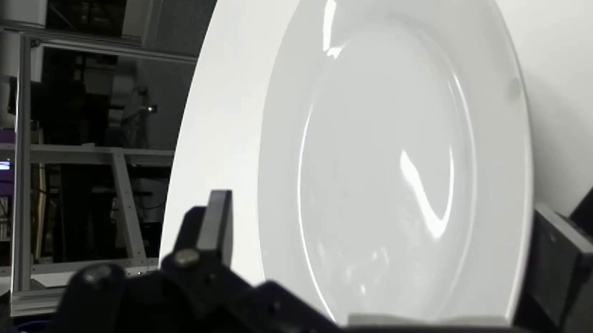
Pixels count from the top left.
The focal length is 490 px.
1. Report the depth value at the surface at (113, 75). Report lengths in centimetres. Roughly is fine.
approx. 409 centimetres
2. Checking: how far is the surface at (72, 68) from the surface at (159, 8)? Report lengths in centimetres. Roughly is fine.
approx. 93 centimetres
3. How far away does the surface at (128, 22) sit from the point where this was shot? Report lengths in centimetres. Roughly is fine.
approx. 389 centimetres
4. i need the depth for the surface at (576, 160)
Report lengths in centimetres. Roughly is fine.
approx. 19 centimetres
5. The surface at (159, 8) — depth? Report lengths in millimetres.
approx. 3592 millimetres
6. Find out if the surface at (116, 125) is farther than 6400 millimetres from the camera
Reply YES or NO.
NO
